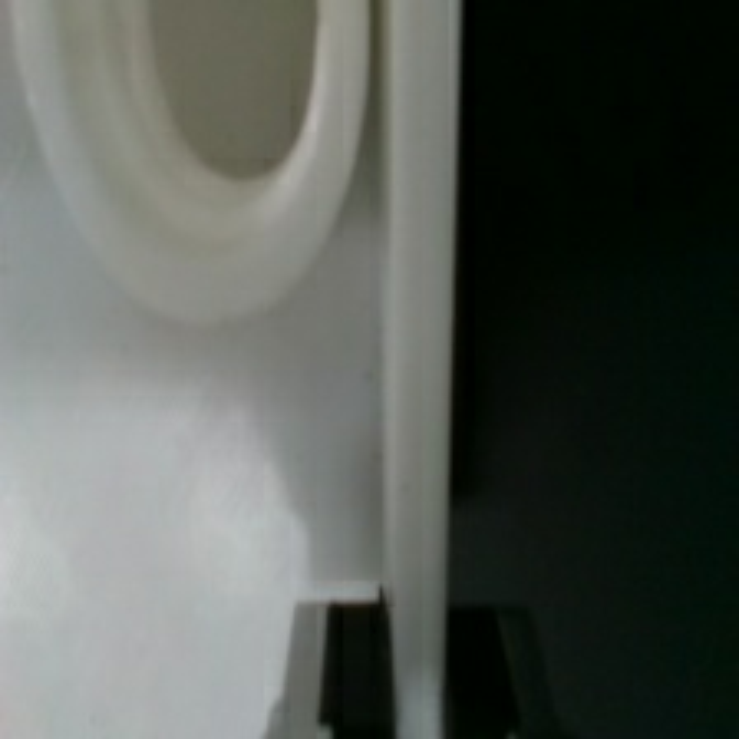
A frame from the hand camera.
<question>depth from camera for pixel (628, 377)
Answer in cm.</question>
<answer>11.9 centimetres</answer>
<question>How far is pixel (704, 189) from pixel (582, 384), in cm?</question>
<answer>3.4 centimetres</answer>
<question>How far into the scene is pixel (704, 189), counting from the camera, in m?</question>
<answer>0.111 metres</answer>
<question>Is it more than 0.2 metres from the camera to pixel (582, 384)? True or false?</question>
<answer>False</answer>
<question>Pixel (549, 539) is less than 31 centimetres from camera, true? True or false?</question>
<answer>True</answer>
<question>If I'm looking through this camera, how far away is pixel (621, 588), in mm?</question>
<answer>131 millimetres</answer>
